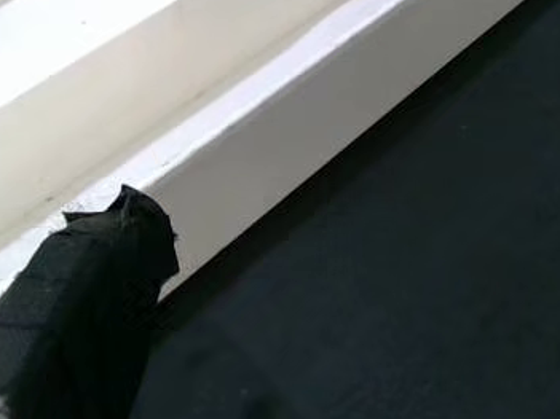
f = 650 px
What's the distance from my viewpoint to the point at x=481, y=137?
Approximately 0.165 metres
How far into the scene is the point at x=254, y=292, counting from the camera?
Approximately 0.152 metres
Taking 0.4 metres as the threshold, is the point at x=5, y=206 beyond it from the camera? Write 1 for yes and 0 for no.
0
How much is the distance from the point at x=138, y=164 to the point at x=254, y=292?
Approximately 0.052 metres
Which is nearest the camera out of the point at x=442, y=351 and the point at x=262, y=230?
The point at x=442, y=351
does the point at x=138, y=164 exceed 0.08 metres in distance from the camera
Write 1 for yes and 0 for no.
1
